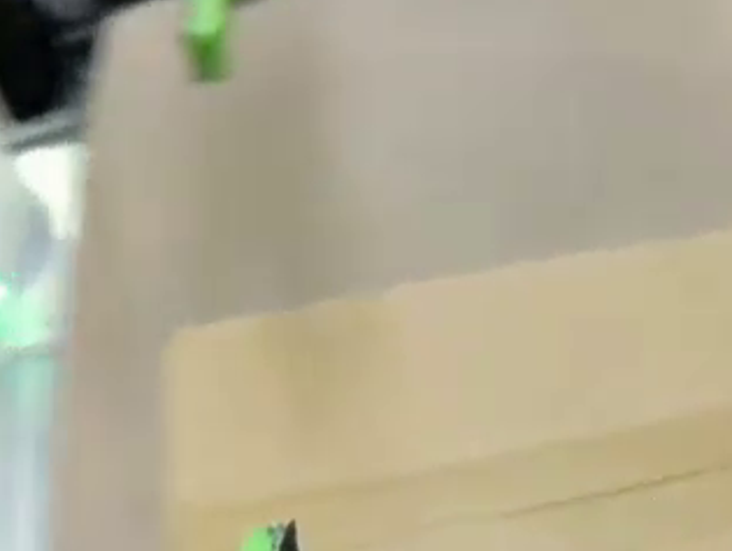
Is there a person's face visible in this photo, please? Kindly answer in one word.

No

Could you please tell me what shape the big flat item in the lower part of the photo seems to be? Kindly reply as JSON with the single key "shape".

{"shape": "rectangular"}

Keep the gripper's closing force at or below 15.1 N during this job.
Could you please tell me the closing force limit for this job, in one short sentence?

The closing force limit is 15.1 N.

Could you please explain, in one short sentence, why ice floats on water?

Ice floats because it is less dense than liquid water.

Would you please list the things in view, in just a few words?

Green gripper tips, tan panel, greyish surface, blurry pale object

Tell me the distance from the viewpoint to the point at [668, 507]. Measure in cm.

Approx. 31.5 cm.

